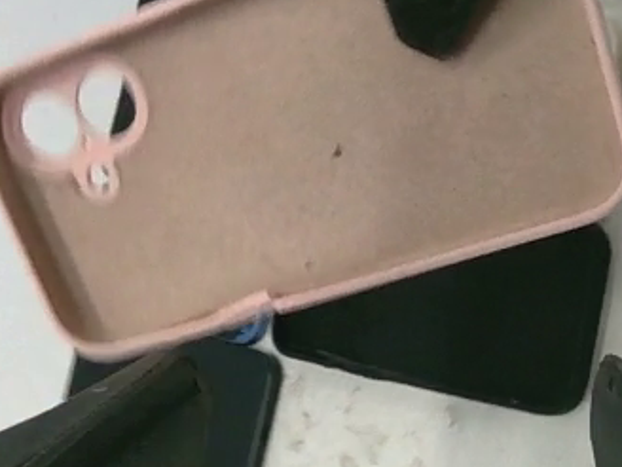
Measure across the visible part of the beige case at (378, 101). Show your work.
Real size ≈ 14.9 cm
Endpoints: (6, 212), (605, 35)
Size in pixels = √((605 - 6)² + (212 - 35)²) = 625 px
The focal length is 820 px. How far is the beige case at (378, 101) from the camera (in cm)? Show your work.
Depth = focal length · real size / size in pixels = 820 · 14.9 / 625 = 19.5 cm
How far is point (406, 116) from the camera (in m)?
0.186
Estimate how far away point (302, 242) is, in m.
0.198
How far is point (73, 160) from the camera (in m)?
0.204
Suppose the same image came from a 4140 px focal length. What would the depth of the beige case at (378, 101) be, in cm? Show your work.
Depth = focal length · real size / size in pixels = 4140 · 14.9 / 625 = 98.7 cm
